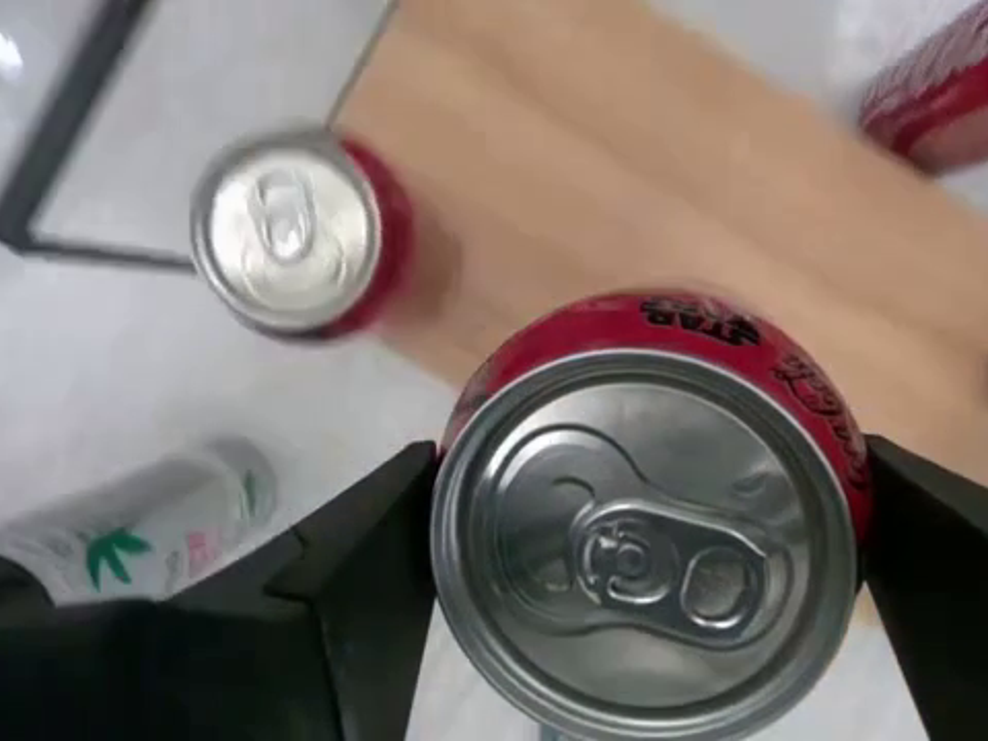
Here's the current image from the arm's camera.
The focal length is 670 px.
Q1. If the photo were rotated 90 degrees counterclockwise, would the red can at (303, 227) appear below or above the Coke can at (651, 490)?
A1. Below.

Q2. Imagine walking toward the camera from a point far beyond both objects along its line of sight. Which would you reach first, the red can at (303, 227) or the Coke can at (651, 490)?
A2. The red can.

Q3. Seen from behind a backlit sign showing this photo, does the red can at (303, 227) appear to the left or right of the Coke can at (651, 490)?
A3. Right.

Q4. Assuming the red can at (303, 227) and the Coke can at (651, 490) were identical in real size, which would cover fewer pixels, the Coke can at (651, 490) or the red can at (303, 227)?
A4. The red can.

